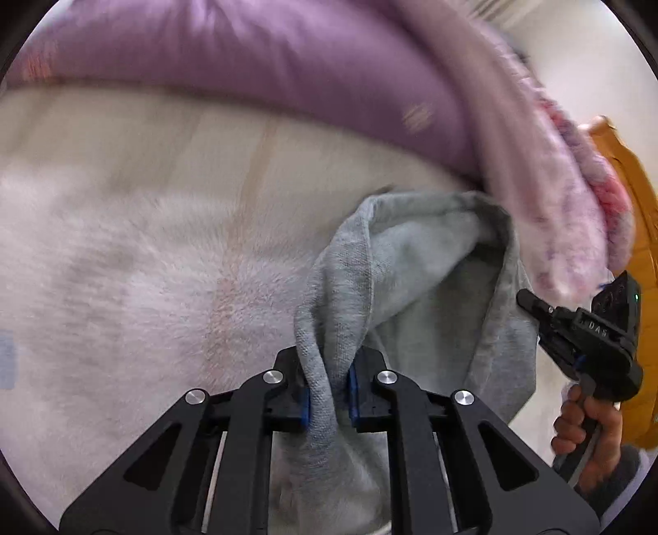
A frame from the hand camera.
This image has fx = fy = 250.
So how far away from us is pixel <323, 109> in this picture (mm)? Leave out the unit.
196
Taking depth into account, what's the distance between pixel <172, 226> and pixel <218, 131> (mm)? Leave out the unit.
88
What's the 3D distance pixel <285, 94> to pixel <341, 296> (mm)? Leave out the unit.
185
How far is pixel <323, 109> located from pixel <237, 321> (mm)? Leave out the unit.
189
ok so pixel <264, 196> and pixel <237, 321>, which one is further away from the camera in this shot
pixel <264, 196>
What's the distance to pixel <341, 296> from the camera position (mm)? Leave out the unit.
100
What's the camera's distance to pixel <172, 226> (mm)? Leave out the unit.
139
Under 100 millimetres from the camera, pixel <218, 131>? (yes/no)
No
